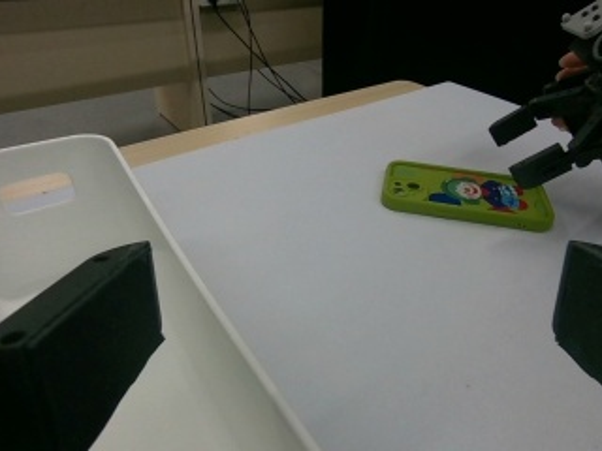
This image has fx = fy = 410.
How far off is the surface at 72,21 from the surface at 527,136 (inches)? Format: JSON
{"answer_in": 57.8}
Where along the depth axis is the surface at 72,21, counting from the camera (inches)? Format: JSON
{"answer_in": 54.2}
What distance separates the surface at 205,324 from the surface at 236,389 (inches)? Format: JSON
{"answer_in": 1.1}
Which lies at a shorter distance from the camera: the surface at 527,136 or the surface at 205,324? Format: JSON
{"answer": "surface at 205,324"}
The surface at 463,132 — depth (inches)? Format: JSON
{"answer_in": 20.3}
